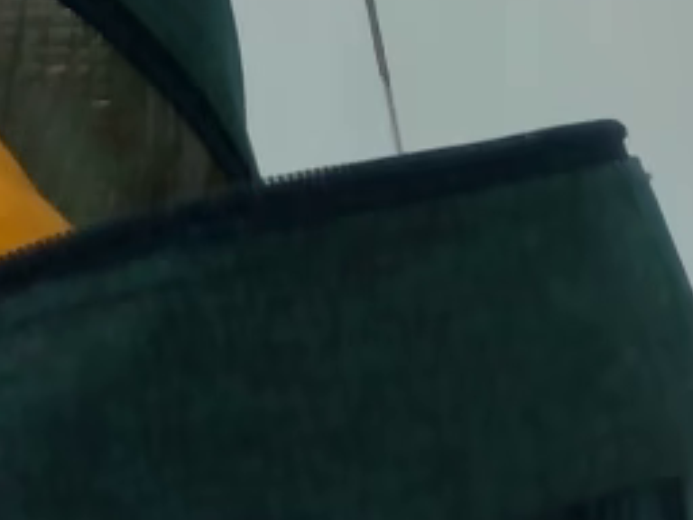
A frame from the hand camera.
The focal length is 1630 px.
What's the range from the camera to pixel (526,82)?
around 65.1 cm
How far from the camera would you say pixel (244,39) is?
around 80.0 cm
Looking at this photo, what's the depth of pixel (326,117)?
around 76.6 cm
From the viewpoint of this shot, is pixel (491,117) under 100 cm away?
yes
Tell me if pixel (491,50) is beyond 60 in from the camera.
no
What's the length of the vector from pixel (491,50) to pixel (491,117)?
around 2.9 cm
